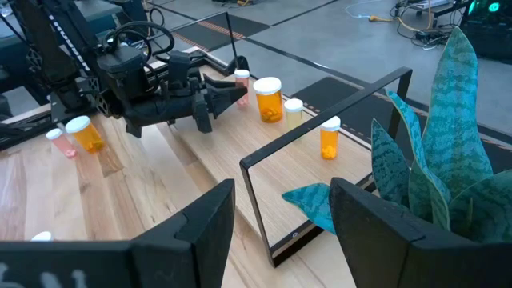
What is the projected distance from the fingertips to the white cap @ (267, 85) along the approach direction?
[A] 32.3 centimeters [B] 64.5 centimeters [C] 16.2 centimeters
A
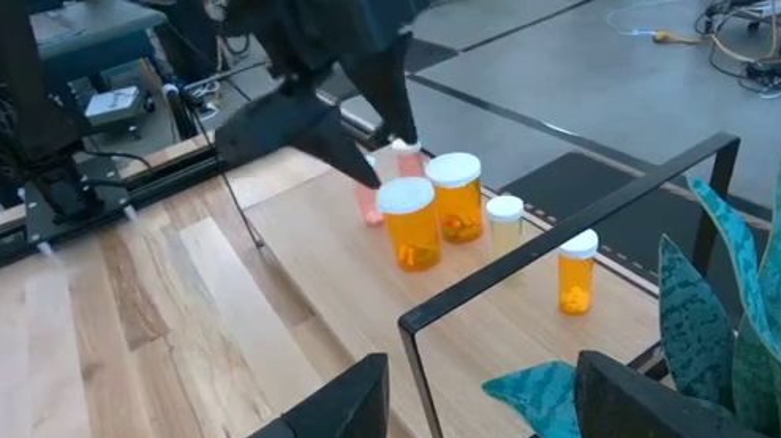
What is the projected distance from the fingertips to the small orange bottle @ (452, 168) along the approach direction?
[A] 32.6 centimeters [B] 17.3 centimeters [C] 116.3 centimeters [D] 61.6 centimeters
A
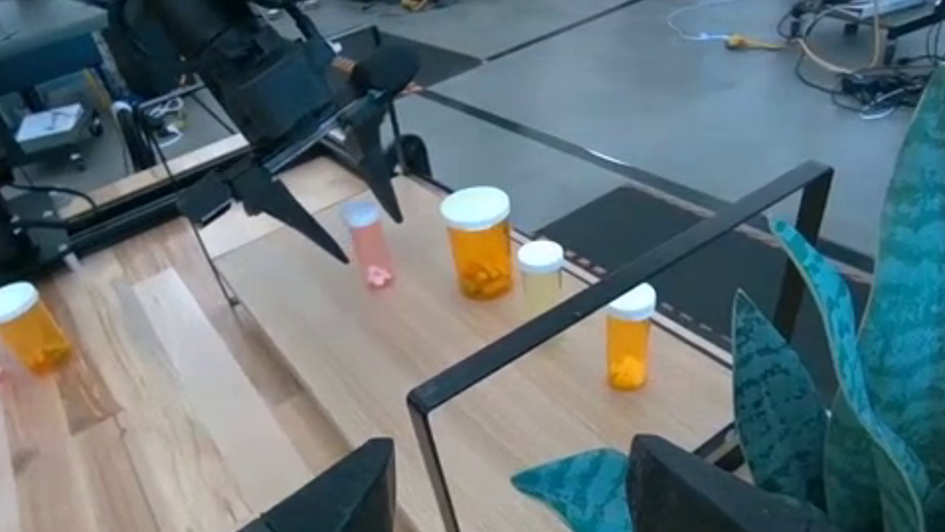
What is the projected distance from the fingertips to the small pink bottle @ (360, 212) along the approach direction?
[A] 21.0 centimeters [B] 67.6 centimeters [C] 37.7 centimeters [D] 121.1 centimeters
C
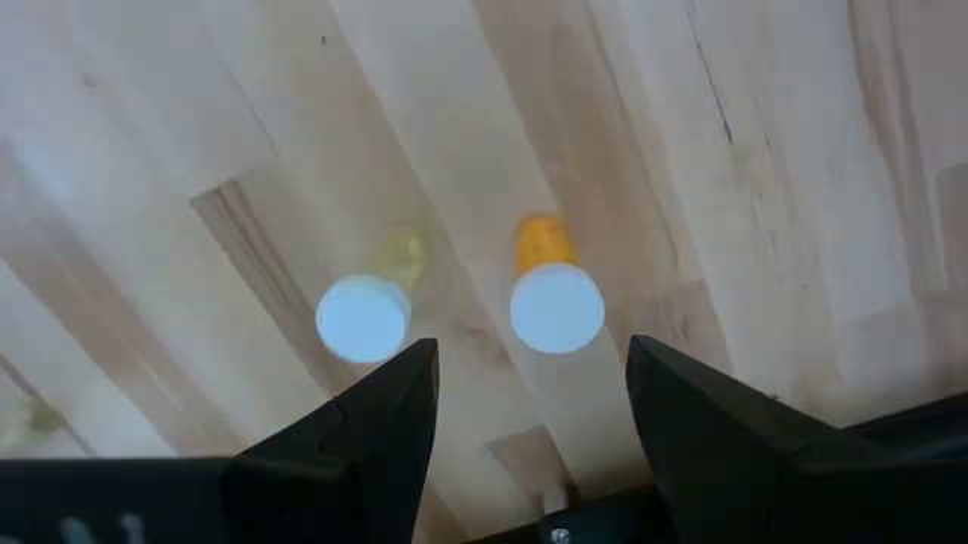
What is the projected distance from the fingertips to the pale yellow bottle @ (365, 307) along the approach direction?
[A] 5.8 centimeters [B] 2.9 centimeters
B
